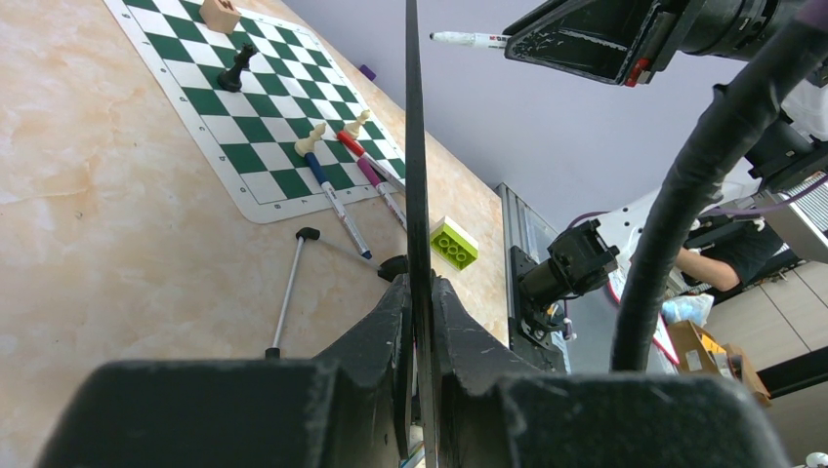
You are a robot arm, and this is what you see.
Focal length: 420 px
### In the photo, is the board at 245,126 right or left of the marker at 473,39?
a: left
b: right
a

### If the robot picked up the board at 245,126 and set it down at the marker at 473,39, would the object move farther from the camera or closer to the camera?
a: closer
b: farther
a

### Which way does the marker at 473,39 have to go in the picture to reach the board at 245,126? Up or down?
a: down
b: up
a

